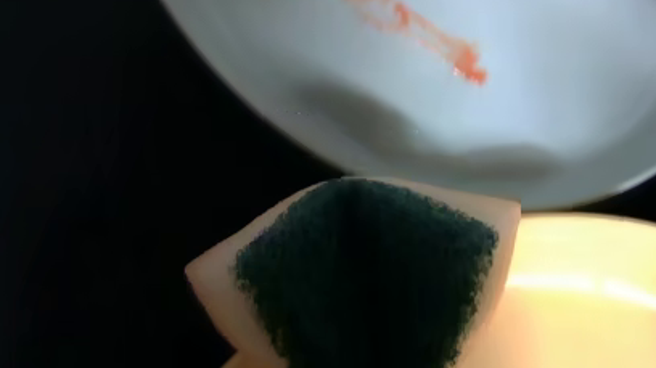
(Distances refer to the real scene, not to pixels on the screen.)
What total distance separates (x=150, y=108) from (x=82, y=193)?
0.082 feet

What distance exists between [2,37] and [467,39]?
11.2 centimetres

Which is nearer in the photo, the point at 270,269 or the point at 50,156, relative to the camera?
the point at 270,269

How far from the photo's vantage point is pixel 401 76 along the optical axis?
0.130 metres

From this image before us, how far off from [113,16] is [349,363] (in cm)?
10.4

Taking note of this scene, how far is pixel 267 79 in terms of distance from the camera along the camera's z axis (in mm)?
118

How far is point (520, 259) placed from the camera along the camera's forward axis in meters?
0.109

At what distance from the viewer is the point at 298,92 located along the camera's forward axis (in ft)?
0.397

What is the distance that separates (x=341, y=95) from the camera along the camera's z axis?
125mm

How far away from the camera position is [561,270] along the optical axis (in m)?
0.109

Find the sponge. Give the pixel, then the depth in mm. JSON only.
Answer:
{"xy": [367, 277], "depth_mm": 82}

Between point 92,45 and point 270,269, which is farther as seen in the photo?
point 92,45

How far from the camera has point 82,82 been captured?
0.128 meters

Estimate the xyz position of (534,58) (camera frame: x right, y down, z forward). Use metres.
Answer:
(0.056, -0.034, 0.138)

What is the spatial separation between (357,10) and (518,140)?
0.053 meters

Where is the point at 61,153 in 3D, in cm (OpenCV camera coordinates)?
(-6.0, -0.7, 12.4)

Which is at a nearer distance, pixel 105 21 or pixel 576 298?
pixel 576 298

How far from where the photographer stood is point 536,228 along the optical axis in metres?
0.106
